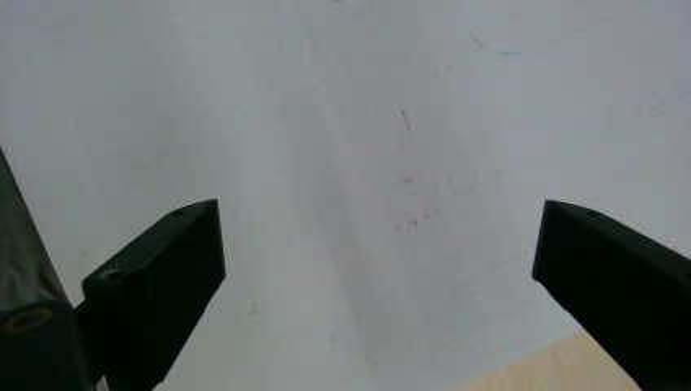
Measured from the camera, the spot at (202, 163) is 221 millimeters away.
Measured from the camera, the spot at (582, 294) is 81 millimeters away.
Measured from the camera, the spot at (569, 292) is 86 millimeters away.
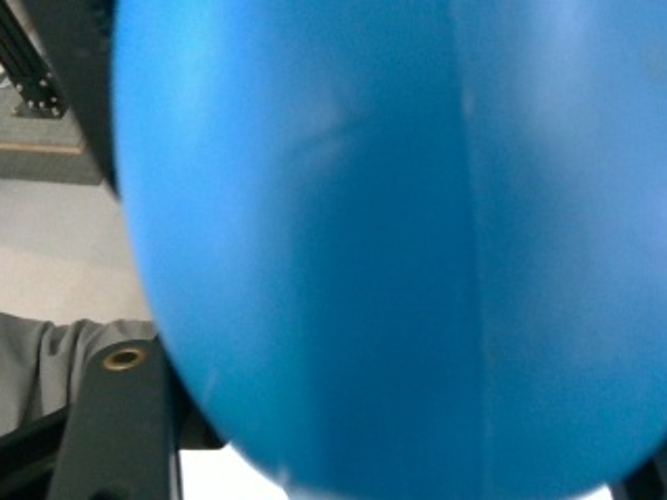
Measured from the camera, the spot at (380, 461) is 56 millimeters away.
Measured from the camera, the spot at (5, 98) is 1471 millimeters away.
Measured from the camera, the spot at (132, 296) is 1060 millimeters away.
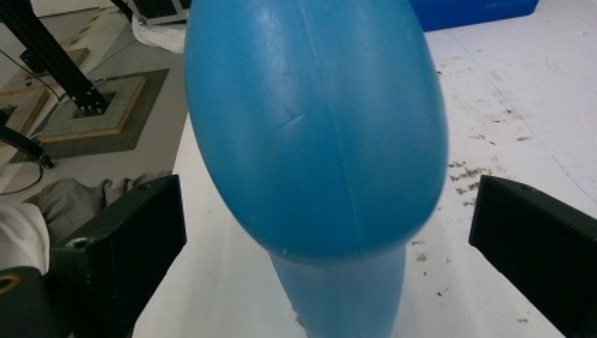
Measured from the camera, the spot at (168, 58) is 1762 millimeters away.
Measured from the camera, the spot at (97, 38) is 2095 millimeters away.
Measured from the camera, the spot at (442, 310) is 169 millimeters away.
